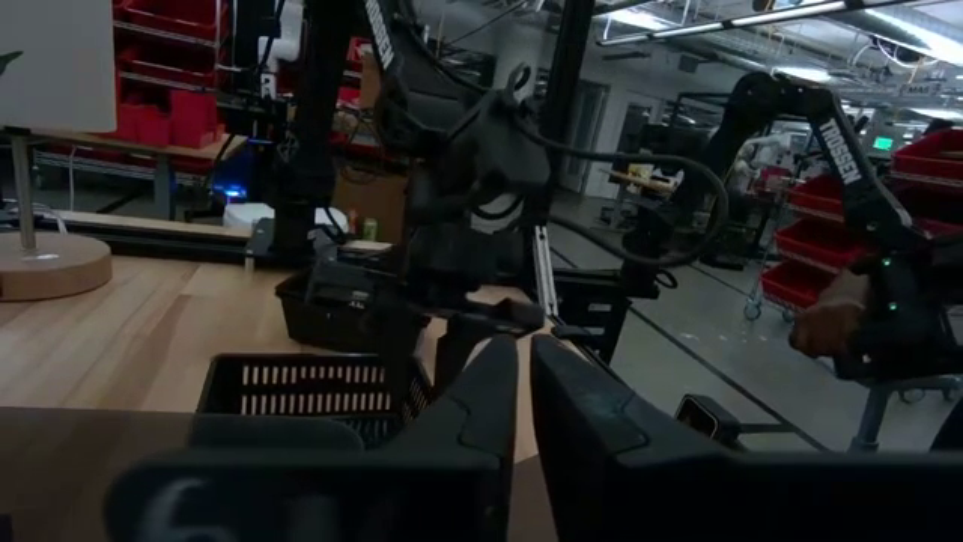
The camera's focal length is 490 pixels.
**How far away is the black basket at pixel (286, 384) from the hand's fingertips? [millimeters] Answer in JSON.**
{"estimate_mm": 320}

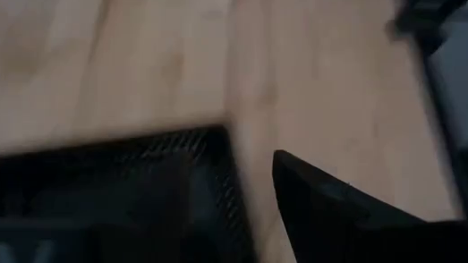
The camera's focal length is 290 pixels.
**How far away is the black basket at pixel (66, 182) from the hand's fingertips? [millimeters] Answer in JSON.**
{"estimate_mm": 169}

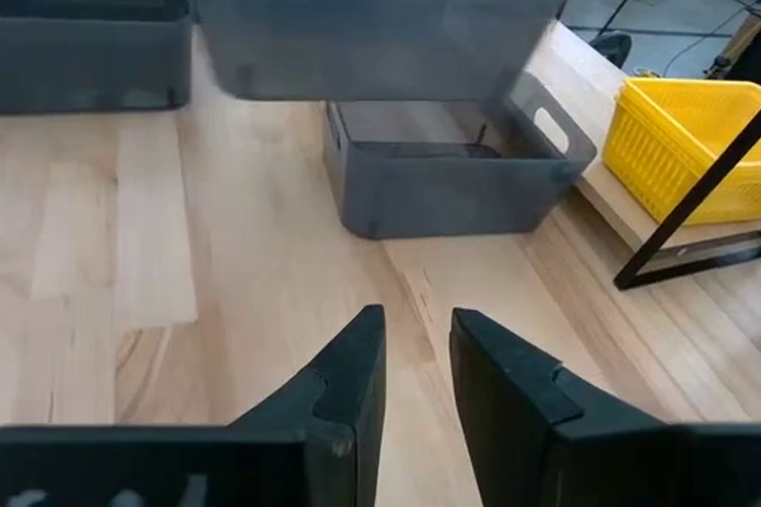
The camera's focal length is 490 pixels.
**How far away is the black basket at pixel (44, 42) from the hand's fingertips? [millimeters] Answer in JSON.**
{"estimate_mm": 397}

